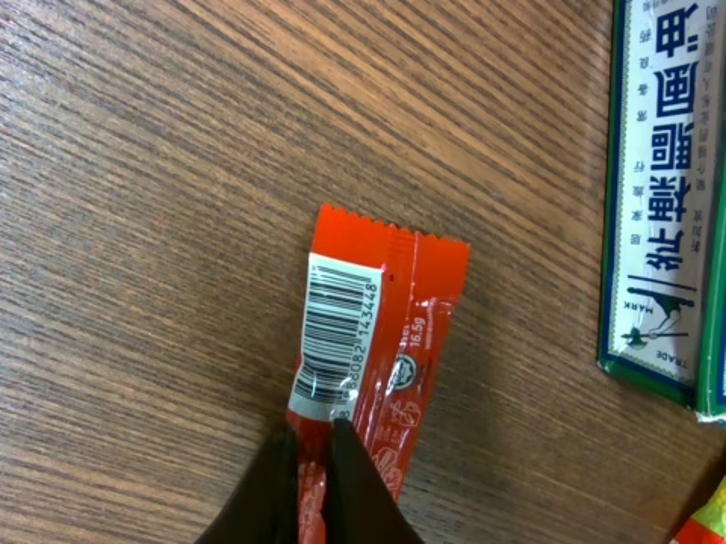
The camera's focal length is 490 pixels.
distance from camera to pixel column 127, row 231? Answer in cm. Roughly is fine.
9 cm
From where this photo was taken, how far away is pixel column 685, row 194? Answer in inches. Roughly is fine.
4 in
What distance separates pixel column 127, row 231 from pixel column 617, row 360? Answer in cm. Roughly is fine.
12 cm
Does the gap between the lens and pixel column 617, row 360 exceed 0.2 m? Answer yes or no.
no
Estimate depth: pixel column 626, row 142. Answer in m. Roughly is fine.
0.12 m
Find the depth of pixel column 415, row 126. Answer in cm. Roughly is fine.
11 cm
